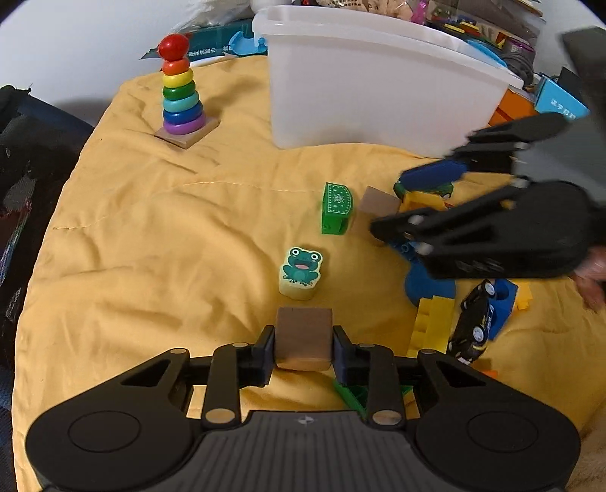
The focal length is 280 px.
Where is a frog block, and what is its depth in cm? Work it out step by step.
Location: (299, 270)
Opposite edges: (293, 299), (305, 249)
Span in pixels = √((305 − 293)² + (299 − 249)²) = 51 px
True span ≈ 3.3 cm
Depth = focal length × true span / span in pixels = 280 × 3.3 / 51 = 18.1 cm
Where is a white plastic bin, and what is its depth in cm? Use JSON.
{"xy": [350, 75], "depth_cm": 19.8}
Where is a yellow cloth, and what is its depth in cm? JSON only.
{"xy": [165, 246], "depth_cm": 18.9}
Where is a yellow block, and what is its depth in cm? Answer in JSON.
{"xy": [415, 200], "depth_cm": 19.4}
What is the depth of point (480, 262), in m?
0.10
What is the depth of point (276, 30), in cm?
15.2
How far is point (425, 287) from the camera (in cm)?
18.0
